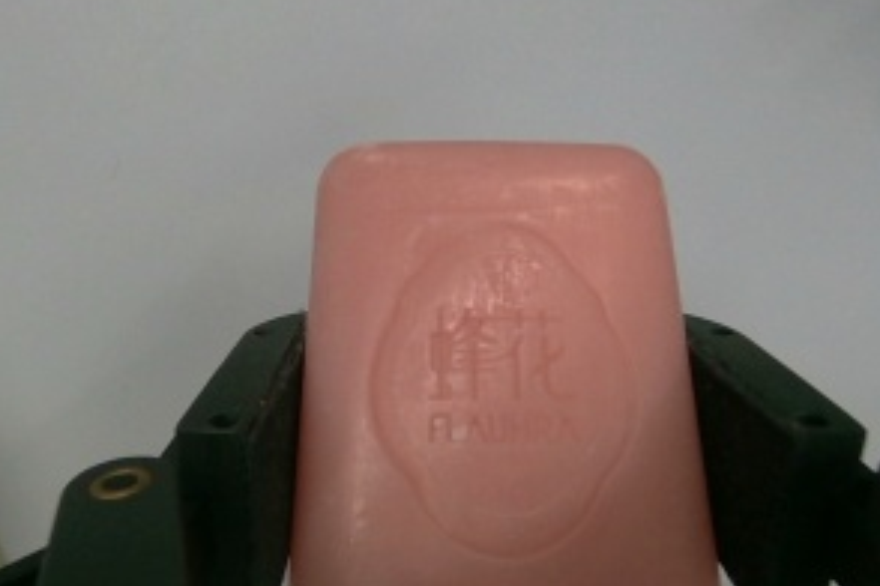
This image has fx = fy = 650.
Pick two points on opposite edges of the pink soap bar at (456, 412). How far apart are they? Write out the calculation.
Real size ≈ 4.7 cm
Edges: (303, 412), (692, 412)
Size in the image = 692 - 303 = 389 px
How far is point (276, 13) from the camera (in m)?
0.232
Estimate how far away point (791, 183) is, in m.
0.201
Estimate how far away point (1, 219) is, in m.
0.194
